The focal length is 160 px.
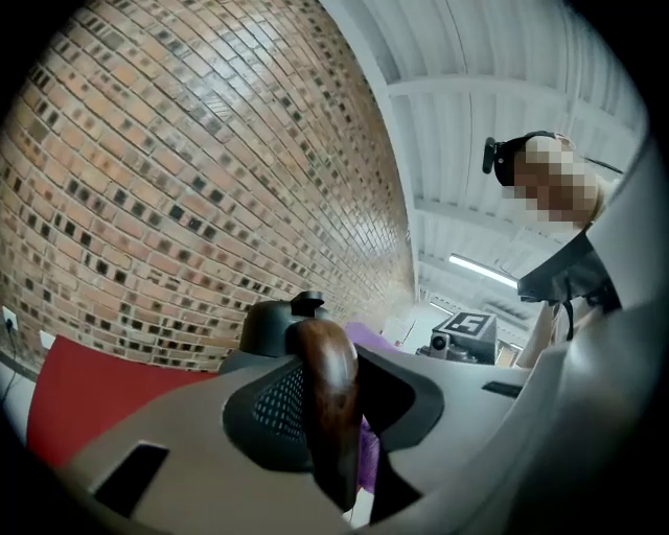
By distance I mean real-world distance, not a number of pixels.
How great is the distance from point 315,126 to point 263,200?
0.441m

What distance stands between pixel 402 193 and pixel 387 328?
4.774 feet

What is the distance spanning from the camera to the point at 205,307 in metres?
0.567

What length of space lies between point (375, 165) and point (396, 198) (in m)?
0.543

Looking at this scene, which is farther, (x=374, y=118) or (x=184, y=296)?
(x=374, y=118)

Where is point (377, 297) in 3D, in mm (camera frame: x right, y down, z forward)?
(667, 488, 2099)

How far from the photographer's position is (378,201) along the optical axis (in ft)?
4.062

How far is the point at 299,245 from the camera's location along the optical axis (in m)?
0.829

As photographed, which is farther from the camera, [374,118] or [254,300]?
[374,118]

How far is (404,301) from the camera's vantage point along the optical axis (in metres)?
3.859

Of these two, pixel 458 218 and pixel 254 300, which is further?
pixel 458 218

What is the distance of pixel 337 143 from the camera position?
29.23 inches

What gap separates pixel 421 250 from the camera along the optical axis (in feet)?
10.765

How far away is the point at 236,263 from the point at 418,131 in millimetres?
1937

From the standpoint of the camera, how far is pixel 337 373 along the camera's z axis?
0.080 m

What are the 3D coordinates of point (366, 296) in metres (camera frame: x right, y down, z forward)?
(0.426, 0.397, 1.778)

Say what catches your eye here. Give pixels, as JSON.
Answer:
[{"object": "strip light", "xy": [483, 270]}]

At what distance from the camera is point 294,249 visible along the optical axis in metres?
0.815
